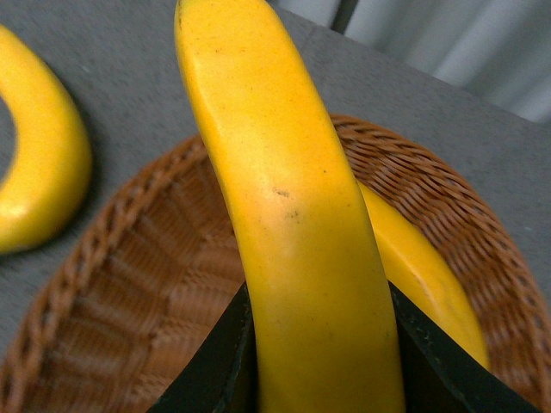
Input: Is it the case that the banana at x=293, y=224 lies farther from the camera than pixel x=10, y=350?
Output: No
Input: Which is closer to where the photo was taken from, pixel x=175, y=338 or pixel x=257, y=19? Reply in plain English.
Output: In this photo, of pixel x=175, y=338 and pixel x=257, y=19, the one closer to the camera is pixel x=257, y=19.
Input: which one is more distant pixel x=34, y=273 or pixel x=26, y=18
Reply in plain English.
Output: Between pixel x=34, y=273 and pixel x=26, y=18, the more distant from the lens is pixel x=26, y=18.
